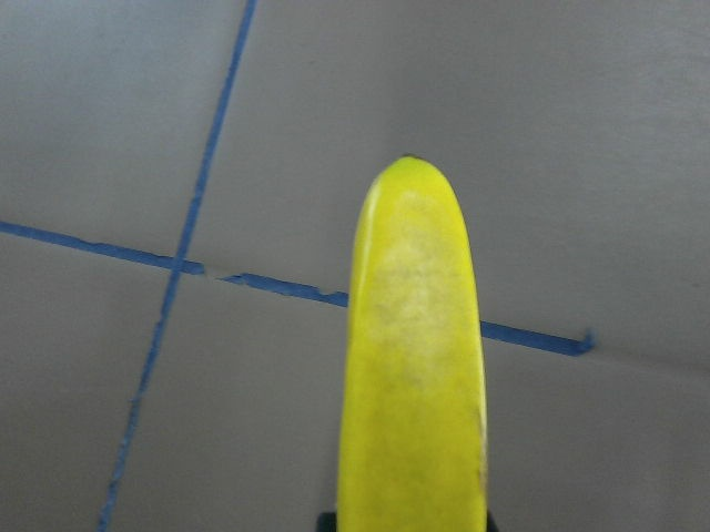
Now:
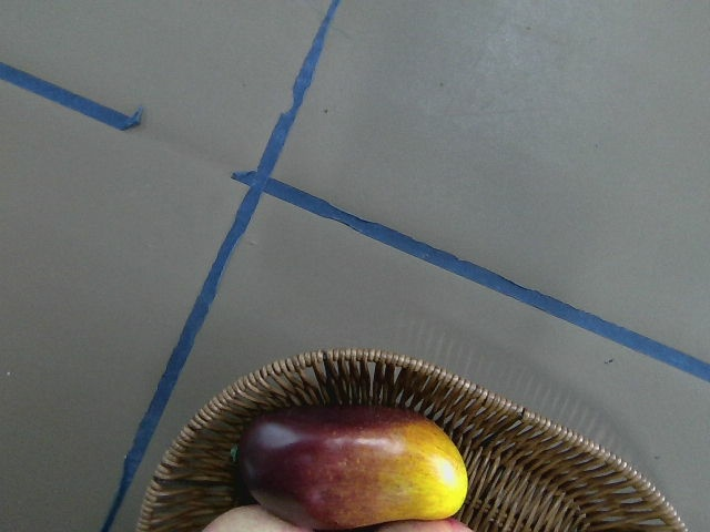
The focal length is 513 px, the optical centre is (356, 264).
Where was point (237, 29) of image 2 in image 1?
[665, 230]
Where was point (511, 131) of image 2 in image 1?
out of view
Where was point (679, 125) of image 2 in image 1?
out of view
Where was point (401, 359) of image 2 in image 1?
out of view
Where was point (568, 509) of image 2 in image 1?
out of view
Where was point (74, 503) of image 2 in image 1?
out of view
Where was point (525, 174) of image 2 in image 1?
out of view
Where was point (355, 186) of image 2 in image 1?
out of view
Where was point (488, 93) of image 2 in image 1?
out of view
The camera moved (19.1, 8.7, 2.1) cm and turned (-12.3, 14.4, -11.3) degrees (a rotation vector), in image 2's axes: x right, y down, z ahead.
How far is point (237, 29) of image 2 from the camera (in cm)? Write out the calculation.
Match in image 1: (665, 230)
Lens distortion: small
Without the rotation = (665, 230) rotated by (12.3, -14.4, 11.3) degrees = (526, 171)
Disparity in x = 526 - 237 = 289 px
Pixels from centre = 526 - 356 = 170 px
Depth = (focal length · move right - pixels from centre · move ahead) / disparity = (513 · 19.1 - 170 · 2.1) / 289 = (9798.3 - 357) / 289 = 9441.3 / 289 = 32.7 cm
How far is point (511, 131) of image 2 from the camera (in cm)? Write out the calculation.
Match in image 1: out of view, so can't triangulate
Depth by eye ≈ 32.0 cm
